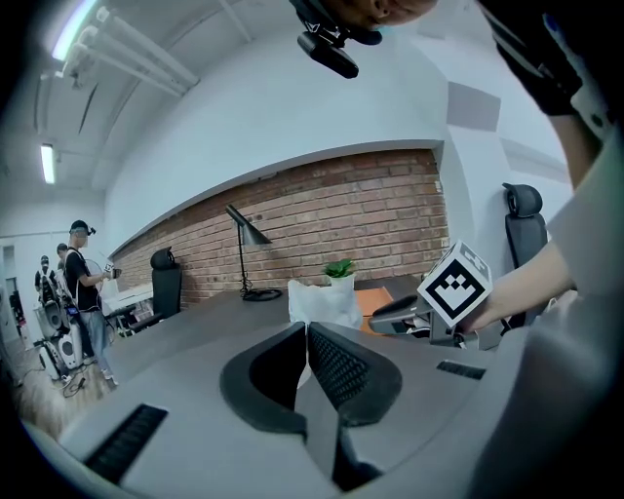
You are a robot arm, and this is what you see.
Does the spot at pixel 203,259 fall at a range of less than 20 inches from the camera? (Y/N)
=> N
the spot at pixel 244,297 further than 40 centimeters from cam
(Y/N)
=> Y
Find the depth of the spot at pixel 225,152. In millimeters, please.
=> About 726 millimeters
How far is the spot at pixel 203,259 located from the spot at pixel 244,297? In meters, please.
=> About 0.588 meters
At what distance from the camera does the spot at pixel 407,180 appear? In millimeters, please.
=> About 676 millimeters
